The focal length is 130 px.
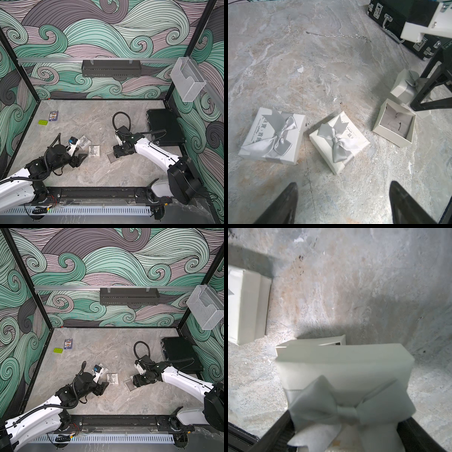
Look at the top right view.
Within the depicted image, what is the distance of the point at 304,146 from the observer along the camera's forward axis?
0.750 ft

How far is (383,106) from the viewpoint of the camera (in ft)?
0.90

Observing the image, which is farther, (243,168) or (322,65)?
(322,65)

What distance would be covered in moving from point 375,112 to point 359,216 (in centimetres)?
18.6

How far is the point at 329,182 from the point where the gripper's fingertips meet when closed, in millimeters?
129

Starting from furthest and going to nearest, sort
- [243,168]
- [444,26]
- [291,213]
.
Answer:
[243,168] > [444,26] > [291,213]

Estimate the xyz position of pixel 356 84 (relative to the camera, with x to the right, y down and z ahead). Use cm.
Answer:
(4.4, -6.4, 32.1)

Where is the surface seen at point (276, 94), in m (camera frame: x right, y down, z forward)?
(-0.134, -0.035, 0.268)

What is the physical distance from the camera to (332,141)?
20.0 centimetres

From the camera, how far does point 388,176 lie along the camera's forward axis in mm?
228

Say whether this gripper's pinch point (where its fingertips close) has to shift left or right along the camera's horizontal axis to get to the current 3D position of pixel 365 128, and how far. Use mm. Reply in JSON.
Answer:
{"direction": "right", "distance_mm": 51}

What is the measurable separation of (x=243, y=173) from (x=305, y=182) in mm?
93

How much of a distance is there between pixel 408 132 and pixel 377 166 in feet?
0.31

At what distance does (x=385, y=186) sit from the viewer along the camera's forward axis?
21.9 centimetres

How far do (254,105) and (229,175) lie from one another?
0.12 meters

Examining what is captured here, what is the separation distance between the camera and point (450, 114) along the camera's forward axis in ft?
1.08

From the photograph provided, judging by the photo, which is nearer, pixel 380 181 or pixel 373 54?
pixel 380 181

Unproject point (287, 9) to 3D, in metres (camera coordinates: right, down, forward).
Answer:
(-0.169, -0.312, 0.421)

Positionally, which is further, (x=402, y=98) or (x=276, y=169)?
(x=402, y=98)

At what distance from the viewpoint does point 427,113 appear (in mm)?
258

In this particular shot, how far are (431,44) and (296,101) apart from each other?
434 mm

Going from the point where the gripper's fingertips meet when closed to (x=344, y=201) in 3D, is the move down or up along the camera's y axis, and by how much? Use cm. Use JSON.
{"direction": "down", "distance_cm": 8.2}

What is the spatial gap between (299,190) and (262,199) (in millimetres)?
51

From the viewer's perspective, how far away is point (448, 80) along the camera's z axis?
0.17 m

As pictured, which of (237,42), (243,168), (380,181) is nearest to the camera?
(243,168)

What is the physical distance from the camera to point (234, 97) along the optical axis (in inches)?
9.82

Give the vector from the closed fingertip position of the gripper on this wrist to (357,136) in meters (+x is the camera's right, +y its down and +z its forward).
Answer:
(0.028, -0.012, 0.118)
